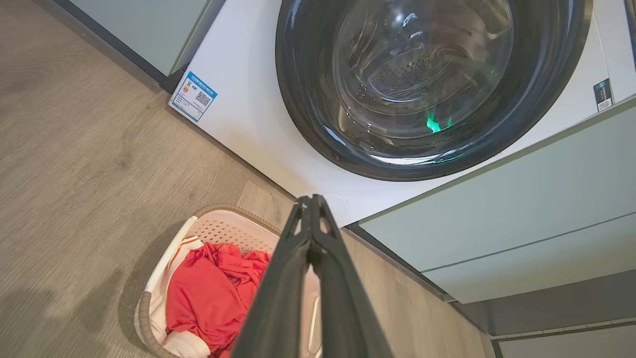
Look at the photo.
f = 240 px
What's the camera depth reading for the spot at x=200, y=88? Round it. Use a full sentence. From where the picture was taken, the spot at x=200, y=88 is about 0.51 m away.
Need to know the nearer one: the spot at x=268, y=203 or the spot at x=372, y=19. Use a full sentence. In this photo, of the spot at x=268, y=203 and the spot at x=372, y=19, the one closer to the camera is the spot at x=372, y=19.
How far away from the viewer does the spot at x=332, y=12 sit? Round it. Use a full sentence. From the lens, the spot at x=332, y=12 is about 0.37 m away.
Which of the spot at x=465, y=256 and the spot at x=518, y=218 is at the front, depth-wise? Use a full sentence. Weighing the spot at x=465, y=256 against the spot at x=518, y=218 for camera distance, the nearer is the spot at x=518, y=218.
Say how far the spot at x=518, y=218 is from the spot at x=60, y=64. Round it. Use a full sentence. The spot at x=60, y=64 lies at a distance from the spot at x=518, y=218 of about 1.17 m.
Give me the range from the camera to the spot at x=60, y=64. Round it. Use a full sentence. From where the picture was taken, the spot at x=60, y=64 is about 0.45 m away.
